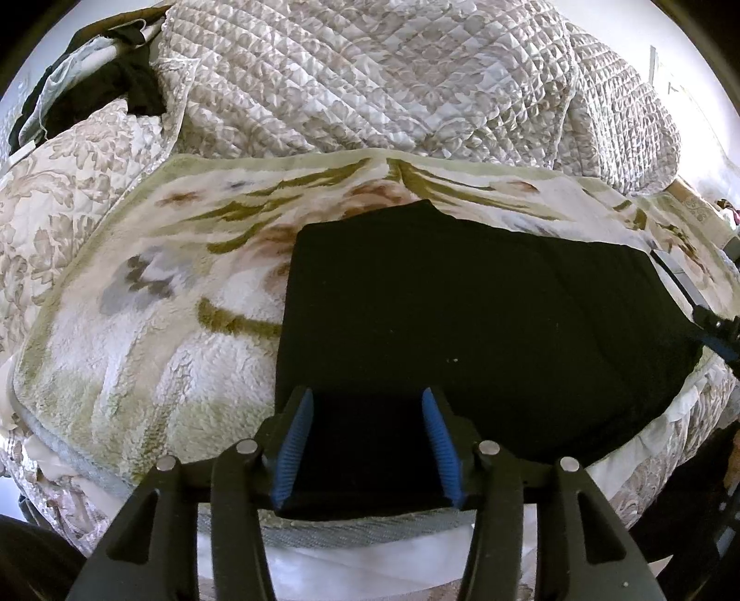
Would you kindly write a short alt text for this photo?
A robot gripper's view of dark fabric laid out on a patterned bed.
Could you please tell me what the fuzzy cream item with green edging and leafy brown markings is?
It is a plush blanket with a floral pattern.
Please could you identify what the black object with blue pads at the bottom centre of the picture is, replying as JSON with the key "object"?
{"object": "gripper"}
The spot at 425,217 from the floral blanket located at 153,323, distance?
8.8 inches
